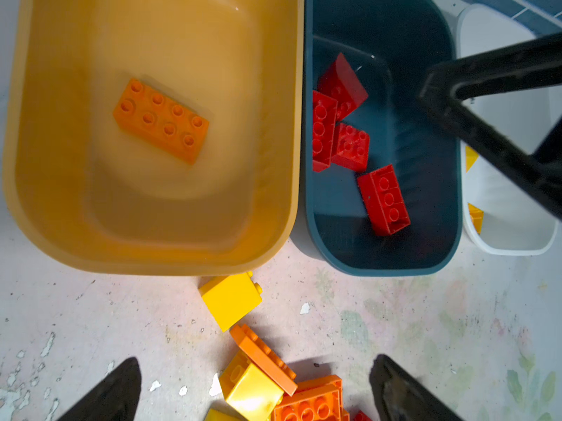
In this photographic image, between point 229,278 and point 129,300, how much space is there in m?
0.082

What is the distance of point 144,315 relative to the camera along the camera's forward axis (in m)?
0.176

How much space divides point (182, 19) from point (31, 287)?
0.239 m

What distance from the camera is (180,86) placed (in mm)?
208

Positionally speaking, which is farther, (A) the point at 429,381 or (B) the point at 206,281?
(A) the point at 429,381

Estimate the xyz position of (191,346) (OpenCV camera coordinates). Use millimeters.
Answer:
(-77, 109, 189)

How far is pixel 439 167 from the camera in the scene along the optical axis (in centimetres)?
25.5

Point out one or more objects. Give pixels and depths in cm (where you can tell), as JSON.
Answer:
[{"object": "white tub", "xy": [510, 247], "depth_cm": 28.5}, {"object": "teal tub", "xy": [382, 262]}, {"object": "yellow tub", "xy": [152, 255]}]

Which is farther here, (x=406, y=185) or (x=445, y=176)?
(x=406, y=185)

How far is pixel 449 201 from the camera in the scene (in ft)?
0.804

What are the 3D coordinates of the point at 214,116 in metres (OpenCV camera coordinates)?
(-0.063, -0.079, 0.217)

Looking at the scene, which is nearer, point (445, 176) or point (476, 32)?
point (445, 176)

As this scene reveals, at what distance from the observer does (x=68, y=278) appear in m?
0.158

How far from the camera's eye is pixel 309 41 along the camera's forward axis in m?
0.190

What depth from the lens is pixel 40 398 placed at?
142mm

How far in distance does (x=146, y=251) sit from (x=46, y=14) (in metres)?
0.146

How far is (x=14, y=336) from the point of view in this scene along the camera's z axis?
0.461 ft

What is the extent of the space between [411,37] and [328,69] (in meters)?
0.096
